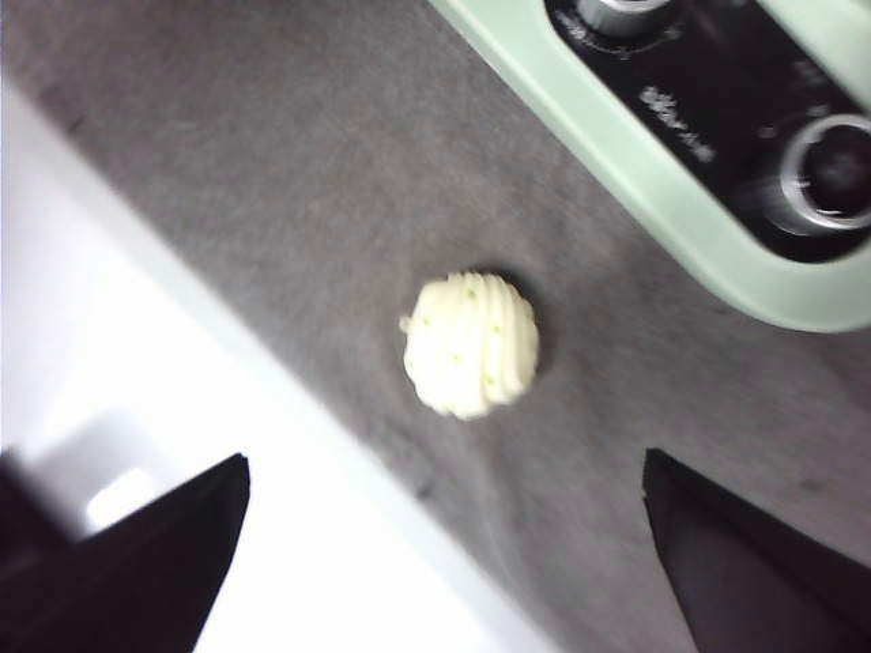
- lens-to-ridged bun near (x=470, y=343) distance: 235 millimetres
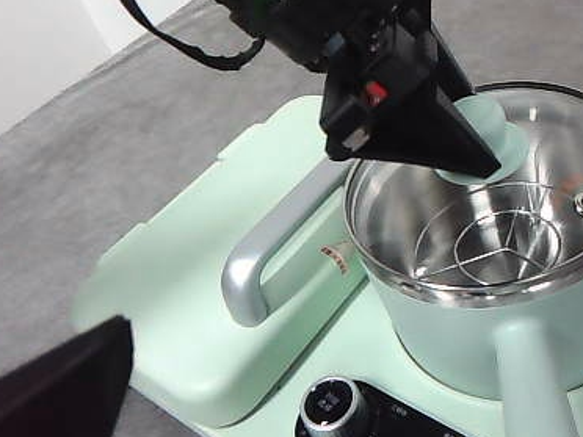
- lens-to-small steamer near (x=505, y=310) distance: 316 millimetres
